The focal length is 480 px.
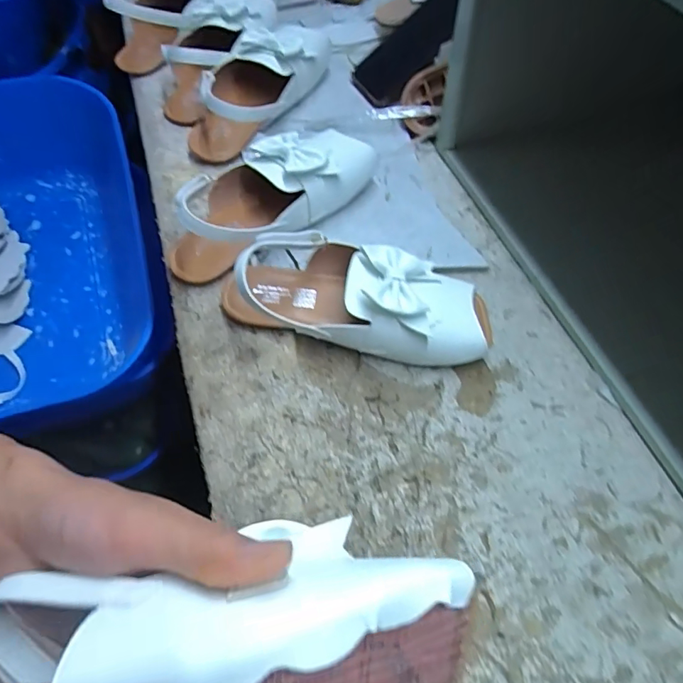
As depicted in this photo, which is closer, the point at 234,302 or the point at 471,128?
the point at 234,302

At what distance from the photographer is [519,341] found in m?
0.388

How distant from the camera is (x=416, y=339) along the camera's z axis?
0.352 m

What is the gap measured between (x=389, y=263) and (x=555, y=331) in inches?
6.04

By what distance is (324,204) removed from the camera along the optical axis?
437 millimetres

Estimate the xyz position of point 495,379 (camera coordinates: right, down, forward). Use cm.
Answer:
(12.0, 3.0, 37.4)

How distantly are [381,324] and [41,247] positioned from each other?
0.783 metres

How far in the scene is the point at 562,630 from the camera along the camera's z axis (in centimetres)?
28.6

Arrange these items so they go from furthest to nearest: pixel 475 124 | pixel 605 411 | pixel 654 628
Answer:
pixel 475 124
pixel 605 411
pixel 654 628

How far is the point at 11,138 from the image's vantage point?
85.5cm

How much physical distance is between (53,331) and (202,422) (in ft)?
1.951

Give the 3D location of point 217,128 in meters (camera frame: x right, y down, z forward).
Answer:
(-0.134, -0.230, 0.517)

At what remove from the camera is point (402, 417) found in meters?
0.360

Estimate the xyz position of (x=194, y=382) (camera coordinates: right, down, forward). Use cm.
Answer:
(-11.5, 3.2, 37.6)

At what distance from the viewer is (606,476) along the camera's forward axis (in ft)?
1.092

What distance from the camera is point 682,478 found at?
327mm

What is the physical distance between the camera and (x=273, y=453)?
344 millimetres

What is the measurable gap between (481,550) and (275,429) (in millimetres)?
162

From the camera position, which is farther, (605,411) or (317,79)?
(317,79)

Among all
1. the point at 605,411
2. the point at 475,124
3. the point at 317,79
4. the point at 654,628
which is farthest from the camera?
the point at 317,79

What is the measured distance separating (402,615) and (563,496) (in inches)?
7.86

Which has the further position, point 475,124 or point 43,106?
point 43,106

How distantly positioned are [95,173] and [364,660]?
37.69 inches
